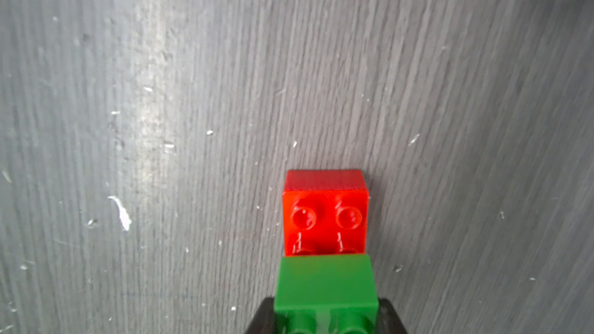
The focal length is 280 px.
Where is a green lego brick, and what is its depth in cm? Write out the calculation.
Pixel: (327, 303)
Opposite edges: (276, 318), (376, 314)
Apparent size = √((376 − 276)² + (318 − 314)²) = 100 px
Real size ≈ 3.0 cm
Depth = focal length × real size / apparent size = 280 × 3.0 / 100 = 8.4 cm
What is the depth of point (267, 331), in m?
0.079
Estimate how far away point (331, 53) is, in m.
0.106
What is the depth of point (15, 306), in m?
0.134
